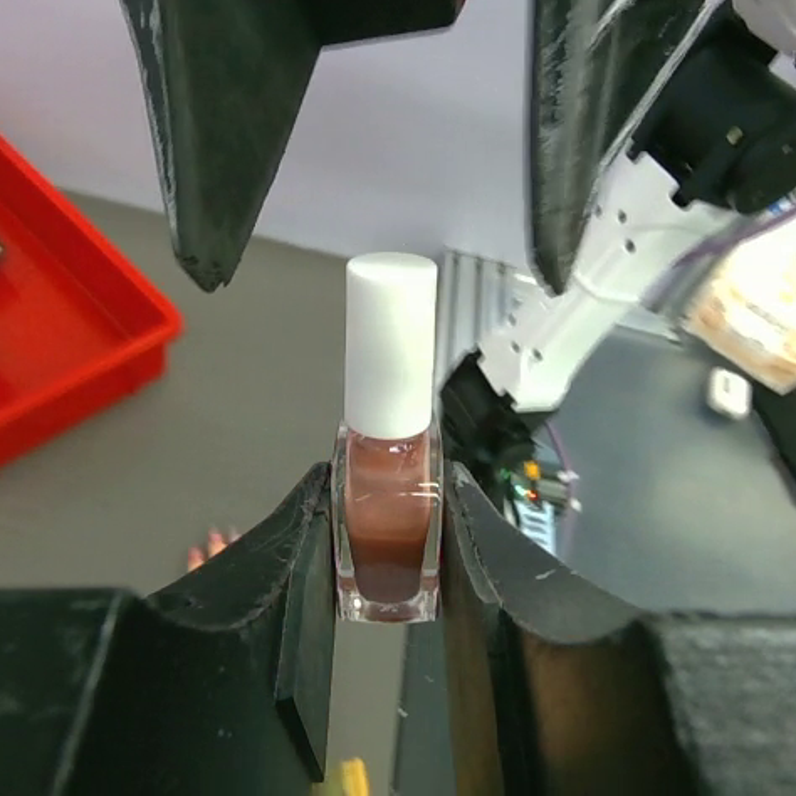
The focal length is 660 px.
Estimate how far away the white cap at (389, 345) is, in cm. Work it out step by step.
True span ≈ 1.5 cm
Edges: (347, 345), (434, 347)
Span in the image = sqrt((434 - 347)^2 + (347 - 345)^2) = 87 px
Distance = focal length * true span / span in the image = 660 * 1.5 / 87 = 11.4 cm
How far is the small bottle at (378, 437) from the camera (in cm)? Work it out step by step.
True span ≈ 1.9 cm
Edges: (338, 437), (439, 437)
Span in the image = 439 - 338 = 101 px
Distance = focal length * true span / span in the image = 660 * 1.9 / 101 = 12.4 cm
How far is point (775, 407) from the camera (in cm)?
76.6
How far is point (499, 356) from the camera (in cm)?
49.9
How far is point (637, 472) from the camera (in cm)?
68.5
